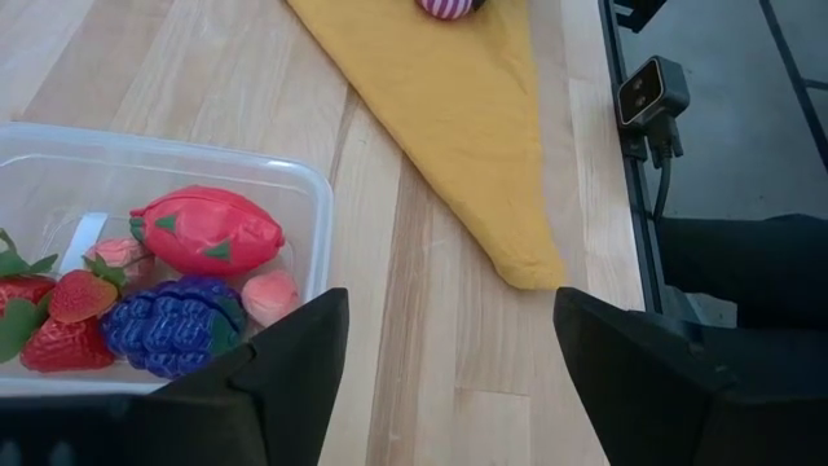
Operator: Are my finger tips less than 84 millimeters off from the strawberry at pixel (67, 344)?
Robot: No.
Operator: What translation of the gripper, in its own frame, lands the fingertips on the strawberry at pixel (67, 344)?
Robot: Left by 167 millimeters; down by 54 millimeters; forward by 61 millimeters.
